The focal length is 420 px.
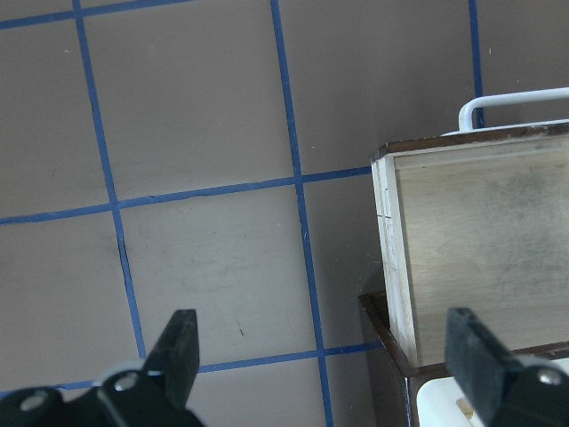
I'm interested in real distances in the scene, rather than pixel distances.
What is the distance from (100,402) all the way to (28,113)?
0.540 metres

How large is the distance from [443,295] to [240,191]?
0.889 feet

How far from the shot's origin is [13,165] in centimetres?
52.6

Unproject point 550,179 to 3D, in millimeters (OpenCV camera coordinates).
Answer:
(265, -34, 423)

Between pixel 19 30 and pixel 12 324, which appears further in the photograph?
pixel 12 324

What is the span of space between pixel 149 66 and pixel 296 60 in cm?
18.2

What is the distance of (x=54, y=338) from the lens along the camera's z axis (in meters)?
0.555

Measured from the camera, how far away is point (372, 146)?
0.531 meters

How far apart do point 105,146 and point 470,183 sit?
43.4 centimetres

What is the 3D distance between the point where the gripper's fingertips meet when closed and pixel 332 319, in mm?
414

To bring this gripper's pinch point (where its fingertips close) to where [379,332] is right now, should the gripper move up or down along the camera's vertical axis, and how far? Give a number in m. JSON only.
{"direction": "down", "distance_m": 0.086}

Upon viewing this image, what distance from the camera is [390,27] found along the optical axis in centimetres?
51.3

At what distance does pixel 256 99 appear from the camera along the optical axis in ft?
1.711

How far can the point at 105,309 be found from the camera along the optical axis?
21.70 inches

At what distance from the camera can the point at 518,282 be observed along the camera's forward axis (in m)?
0.424

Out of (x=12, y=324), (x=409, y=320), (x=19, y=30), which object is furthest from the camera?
(x=12, y=324)

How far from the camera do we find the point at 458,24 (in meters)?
0.514

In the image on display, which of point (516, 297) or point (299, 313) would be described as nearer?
point (516, 297)

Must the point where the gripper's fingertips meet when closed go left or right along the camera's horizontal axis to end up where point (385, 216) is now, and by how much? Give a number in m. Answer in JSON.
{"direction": "right", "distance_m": 0.081}

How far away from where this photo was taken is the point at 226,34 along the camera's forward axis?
1.678 ft

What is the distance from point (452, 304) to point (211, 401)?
35.2 cm

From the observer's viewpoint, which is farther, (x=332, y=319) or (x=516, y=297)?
(x=332, y=319)

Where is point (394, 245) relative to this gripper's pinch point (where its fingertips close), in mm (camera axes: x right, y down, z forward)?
(86, -7, 234)

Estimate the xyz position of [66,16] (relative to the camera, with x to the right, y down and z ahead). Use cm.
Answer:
(-27.5, -24.0, 50.5)

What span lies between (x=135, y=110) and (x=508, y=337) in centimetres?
49.9

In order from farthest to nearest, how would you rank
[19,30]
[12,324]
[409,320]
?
[12,324] > [19,30] > [409,320]

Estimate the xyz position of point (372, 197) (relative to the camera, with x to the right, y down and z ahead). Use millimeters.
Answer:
(105, -19, 538)
